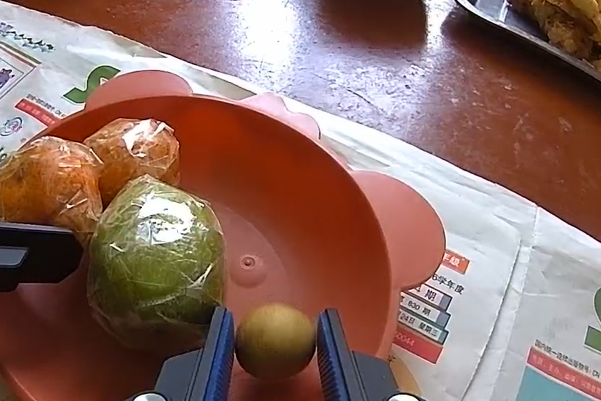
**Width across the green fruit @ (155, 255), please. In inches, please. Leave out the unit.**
1.7

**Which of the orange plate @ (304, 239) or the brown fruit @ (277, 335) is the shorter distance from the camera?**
brown fruit

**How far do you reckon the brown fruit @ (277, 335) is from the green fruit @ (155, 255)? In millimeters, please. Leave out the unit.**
40

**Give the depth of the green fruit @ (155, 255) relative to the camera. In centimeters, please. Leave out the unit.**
11.5

